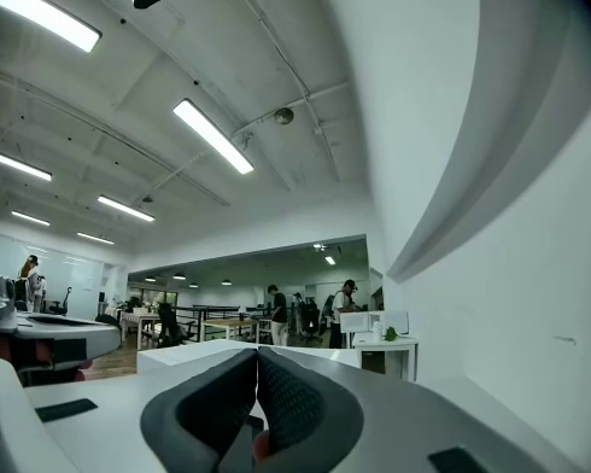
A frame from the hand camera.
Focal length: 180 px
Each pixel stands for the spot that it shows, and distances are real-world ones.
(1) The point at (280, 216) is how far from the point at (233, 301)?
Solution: around 10 feet
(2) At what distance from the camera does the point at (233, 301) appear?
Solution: around 15 feet
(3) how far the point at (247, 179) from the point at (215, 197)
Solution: around 3 feet
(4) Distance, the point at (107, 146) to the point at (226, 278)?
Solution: around 13 feet
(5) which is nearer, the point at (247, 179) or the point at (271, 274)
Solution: the point at (247, 179)
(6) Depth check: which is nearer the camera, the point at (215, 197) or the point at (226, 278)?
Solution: the point at (215, 197)
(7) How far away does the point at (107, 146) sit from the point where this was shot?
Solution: around 7 feet
